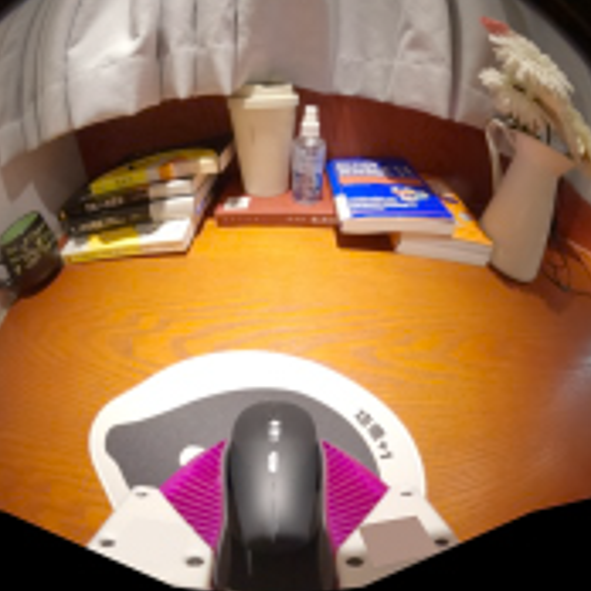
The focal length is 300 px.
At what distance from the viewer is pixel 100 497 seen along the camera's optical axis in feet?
0.486

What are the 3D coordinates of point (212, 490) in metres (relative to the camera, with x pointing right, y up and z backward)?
(-0.030, -0.073, -0.091)

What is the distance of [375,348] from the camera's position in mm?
261

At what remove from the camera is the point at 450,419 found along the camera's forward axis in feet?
0.690

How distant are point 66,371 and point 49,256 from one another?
7.52 inches

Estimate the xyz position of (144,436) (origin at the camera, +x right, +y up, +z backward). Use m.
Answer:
(-0.116, -0.107, -0.190)

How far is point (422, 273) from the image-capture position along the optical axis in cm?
34.1

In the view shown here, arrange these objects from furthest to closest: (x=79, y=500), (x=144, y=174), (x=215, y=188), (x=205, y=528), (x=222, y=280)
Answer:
(x=215, y=188)
(x=144, y=174)
(x=222, y=280)
(x=79, y=500)
(x=205, y=528)

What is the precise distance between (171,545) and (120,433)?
17.3 centimetres

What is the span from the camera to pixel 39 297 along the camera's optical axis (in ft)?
0.989

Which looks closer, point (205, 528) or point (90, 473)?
point (205, 528)

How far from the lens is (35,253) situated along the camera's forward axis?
27.8cm

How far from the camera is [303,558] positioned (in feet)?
0.432

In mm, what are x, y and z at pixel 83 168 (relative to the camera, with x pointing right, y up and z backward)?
(-420, 279, -448)

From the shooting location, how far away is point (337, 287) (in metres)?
0.316

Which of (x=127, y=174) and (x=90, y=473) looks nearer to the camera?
(x=90, y=473)

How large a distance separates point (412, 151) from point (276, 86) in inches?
11.01

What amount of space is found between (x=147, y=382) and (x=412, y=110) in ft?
1.801

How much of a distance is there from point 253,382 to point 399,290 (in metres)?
0.188

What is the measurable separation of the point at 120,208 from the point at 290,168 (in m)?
0.243

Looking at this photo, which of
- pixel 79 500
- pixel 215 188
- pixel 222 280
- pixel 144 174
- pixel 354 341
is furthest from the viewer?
pixel 215 188

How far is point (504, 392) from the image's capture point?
0.741ft
